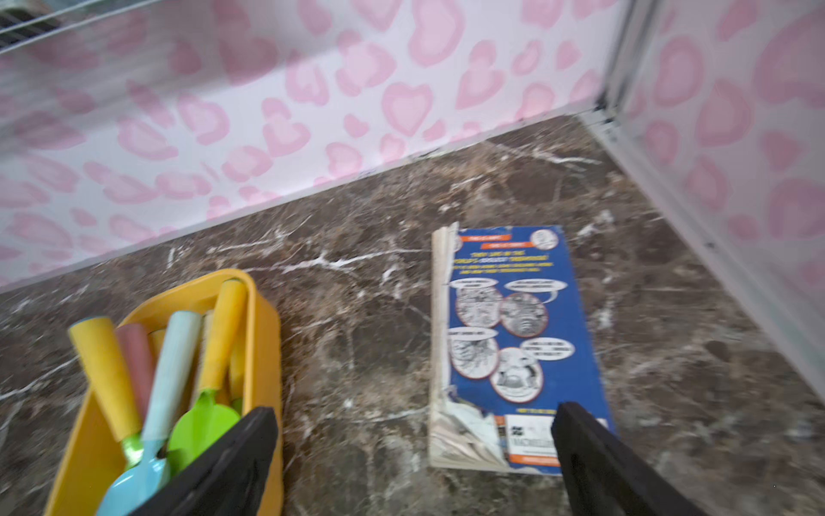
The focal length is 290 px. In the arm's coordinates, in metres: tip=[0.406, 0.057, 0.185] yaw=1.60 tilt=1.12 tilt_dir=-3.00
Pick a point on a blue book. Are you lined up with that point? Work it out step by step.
Blue book: at (512, 349)
Spot straight below the gripper: (454, 459)
Offset right in the image ≈ 0.053 m
Offset up in the image ≈ 0.070 m
Image right, in the arm's axes = (cos(yaw), sin(yaw)) = (cos(1.60), sin(1.60)) = (-0.029, 1.000)
Image up, in the arm's axes = (-sin(yaw), cos(yaw)) = (-1.000, -0.029)
Move = offset right × image right + offset up × image up = 0.053 × (-0.029, 1.000) + 0.070 × (-1.000, -0.029) = (-0.072, 0.051) m
New position = tip + move = (0.406, 0.057) + (-0.072, 0.051) = (0.334, 0.108) m
Distance to move = √((-0.072)² + 0.051²) = 0.088 m
Lined up (within 0.02 m)? 0.088 ≥ 0.02, so no
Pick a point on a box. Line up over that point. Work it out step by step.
Box: at (263, 340)
Spot straight below the gripper: (454, 459)
Offset right in the image ≈ -0.170 m
Offset up in the image ≈ 0.089 m
Image right, in the arm's axes = (cos(yaw), sin(yaw)) = (cos(1.60), sin(1.60)) = (-0.029, 1.000)
Image up, in the arm's axes = (-sin(yaw), cos(yaw)) = (-1.000, -0.029)
Move = offset right × image right + offset up × image up = -0.170 × (-0.029, 1.000) + 0.089 × (-1.000, -0.029) = (-0.084, -0.173) m
New position = tip + move = (0.406, 0.057) + (-0.084, -0.173) = (0.322, -0.116) m
Distance to move = √((-0.084)² + (-0.173)²) = 0.192 m
Already lined up (within 0.02 m)? 0.192 ≥ 0.02, so no
